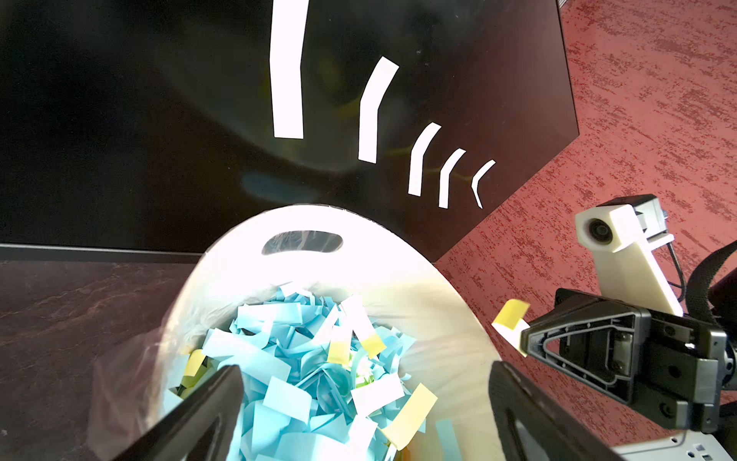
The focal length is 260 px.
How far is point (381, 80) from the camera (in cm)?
20.2
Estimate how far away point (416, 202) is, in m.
0.361
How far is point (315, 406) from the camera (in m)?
0.203
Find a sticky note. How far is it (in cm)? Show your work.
Pixel: (405, 425)
Opposite edges: (390, 441), (431, 393)
Size in pixels = √((431 − 390)² + (441 − 393)²) = 63 px
Actual size ≈ 5.4 cm
Depth = focal length × actual size ÷ size in pixels = 260 × 5.4 ÷ 63 = 22.3 cm
